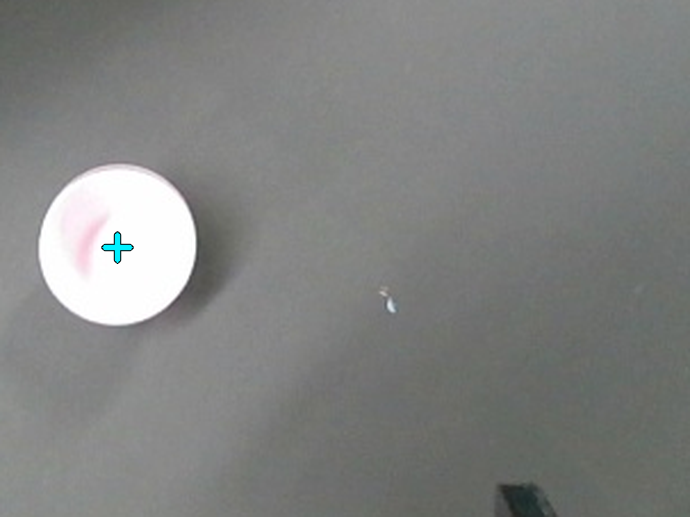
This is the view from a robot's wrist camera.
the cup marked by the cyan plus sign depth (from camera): 47.1 centimetres
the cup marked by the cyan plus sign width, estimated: 7.8 centimetres
